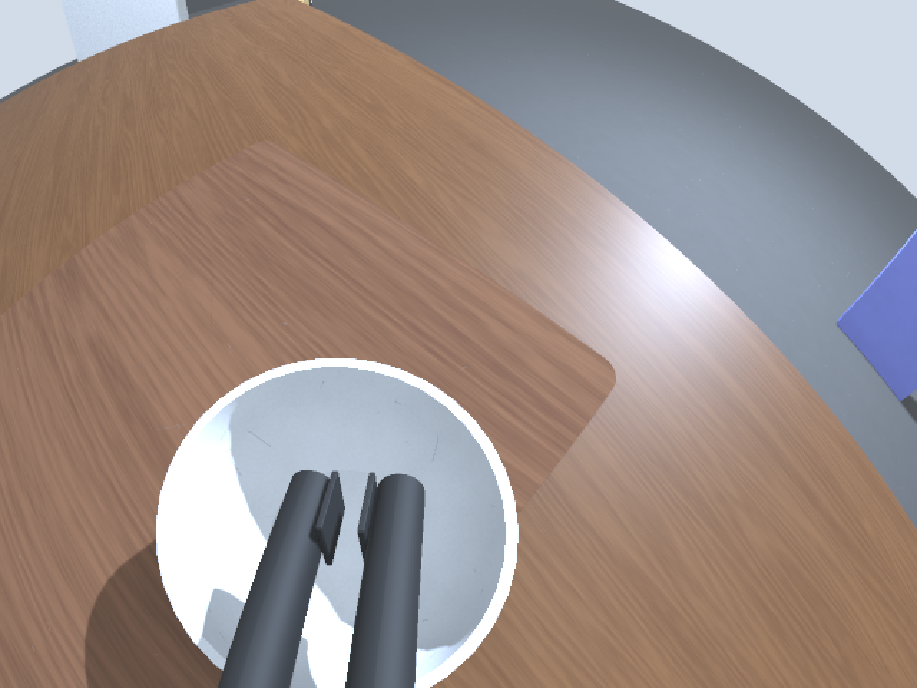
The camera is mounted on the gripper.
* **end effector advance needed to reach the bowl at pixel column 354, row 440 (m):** 0.036
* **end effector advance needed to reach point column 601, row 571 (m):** 0.009
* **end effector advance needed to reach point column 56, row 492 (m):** 0.009
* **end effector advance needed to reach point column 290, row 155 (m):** 0.197
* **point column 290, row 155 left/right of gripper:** left
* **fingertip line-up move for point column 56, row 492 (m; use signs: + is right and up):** [-0.133, -0.028]
